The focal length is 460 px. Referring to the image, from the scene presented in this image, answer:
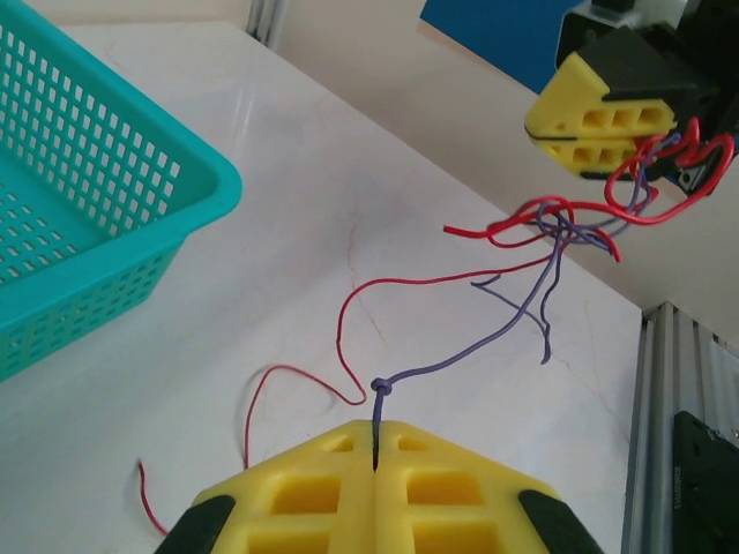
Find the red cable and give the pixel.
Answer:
(427, 282)

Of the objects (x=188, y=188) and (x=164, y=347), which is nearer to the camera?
(x=188, y=188)

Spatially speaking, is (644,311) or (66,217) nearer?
(66,217)

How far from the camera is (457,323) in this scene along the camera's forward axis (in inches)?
15.99

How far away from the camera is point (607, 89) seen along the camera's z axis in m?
0.200

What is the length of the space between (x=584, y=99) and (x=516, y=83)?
425mm

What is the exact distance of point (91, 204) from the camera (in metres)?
0.301

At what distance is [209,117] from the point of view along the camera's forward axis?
474 mm

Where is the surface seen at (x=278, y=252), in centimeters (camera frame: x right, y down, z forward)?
(-7.6, -2.0, 37.8)

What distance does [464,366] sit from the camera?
0.373 metres

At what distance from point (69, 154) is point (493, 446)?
1.168 ft

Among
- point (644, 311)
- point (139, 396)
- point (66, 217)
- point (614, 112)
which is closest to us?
point (614, 112)

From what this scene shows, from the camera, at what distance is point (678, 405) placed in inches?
17.96

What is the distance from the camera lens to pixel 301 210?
1.405 feet

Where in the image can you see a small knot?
(381, 389)

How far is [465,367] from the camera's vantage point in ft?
1.223

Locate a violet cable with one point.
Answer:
(378, 413)

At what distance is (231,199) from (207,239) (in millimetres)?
129

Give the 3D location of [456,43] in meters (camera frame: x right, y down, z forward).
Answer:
(0.115, -0.311, 0.601)

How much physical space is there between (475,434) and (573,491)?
8.4 centimetres
